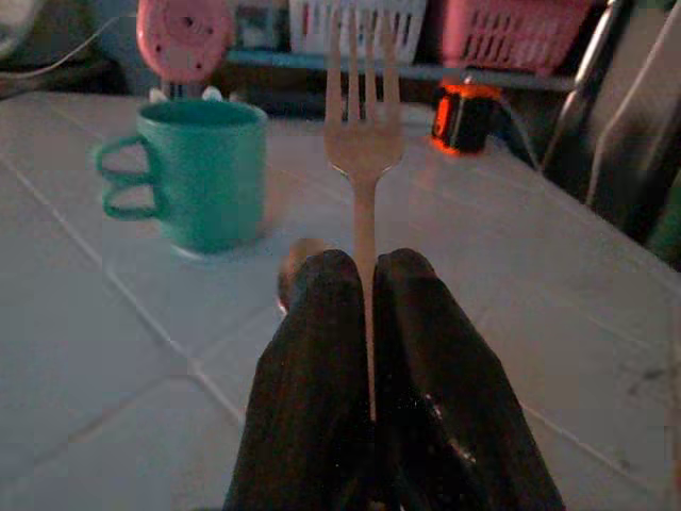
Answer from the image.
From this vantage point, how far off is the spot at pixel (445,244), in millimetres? 341 millimetres
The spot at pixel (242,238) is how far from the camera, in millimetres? 305 millimetres
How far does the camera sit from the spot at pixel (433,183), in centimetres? 46.4 centimetres
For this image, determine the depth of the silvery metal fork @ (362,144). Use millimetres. 127 millimetres
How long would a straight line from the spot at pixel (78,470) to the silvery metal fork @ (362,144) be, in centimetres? 15.4 centimetres
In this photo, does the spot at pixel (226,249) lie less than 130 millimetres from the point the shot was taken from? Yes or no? no
